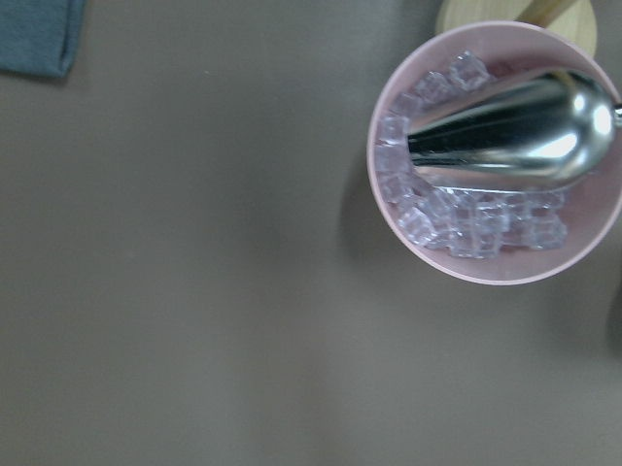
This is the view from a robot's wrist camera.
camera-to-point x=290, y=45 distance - 434 mm
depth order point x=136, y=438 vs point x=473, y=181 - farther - point x=136, y=438
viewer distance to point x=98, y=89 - 436 mm
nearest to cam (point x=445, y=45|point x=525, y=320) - point x=445, y=45
